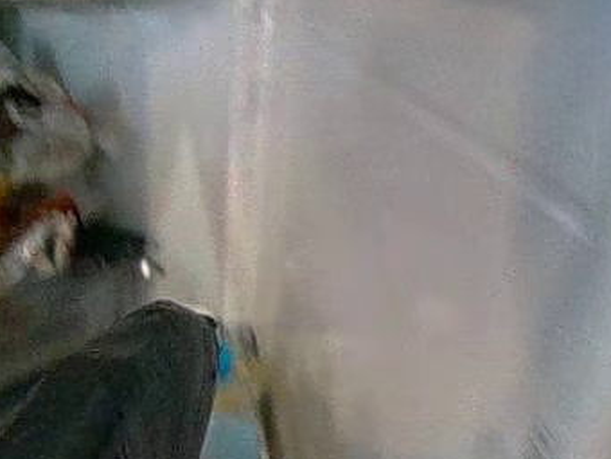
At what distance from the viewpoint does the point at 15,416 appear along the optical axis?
2.72 inches

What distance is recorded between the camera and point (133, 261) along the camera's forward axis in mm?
763

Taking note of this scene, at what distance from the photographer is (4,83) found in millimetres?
708

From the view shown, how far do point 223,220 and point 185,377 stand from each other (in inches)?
24.63

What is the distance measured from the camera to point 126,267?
2.512 ft

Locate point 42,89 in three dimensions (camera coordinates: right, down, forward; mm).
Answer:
(-240, -127, 724)

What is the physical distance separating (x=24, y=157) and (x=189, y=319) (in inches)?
26.81

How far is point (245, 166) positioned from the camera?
66.7 centimetres

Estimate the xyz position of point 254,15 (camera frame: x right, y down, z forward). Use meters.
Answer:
(-0.039, -0.170, 0.611)

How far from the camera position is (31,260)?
718 mm

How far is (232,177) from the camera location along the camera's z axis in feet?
2.246

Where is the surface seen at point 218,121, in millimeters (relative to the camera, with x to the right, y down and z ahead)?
(-76, -95, 680)

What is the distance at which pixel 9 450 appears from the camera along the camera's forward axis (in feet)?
0.211

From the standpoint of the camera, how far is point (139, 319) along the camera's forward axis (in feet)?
0.296
